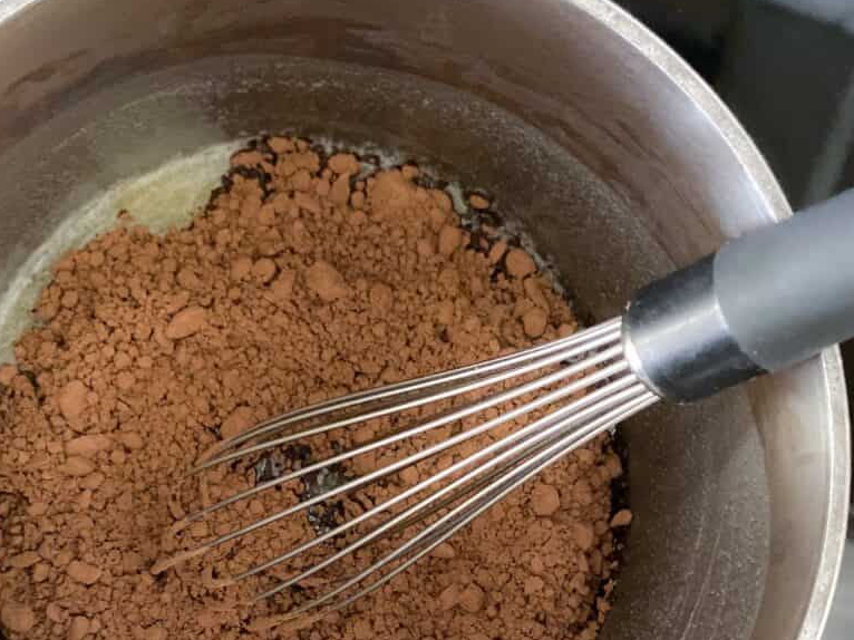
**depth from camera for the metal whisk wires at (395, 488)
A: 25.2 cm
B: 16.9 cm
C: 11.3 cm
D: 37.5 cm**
A

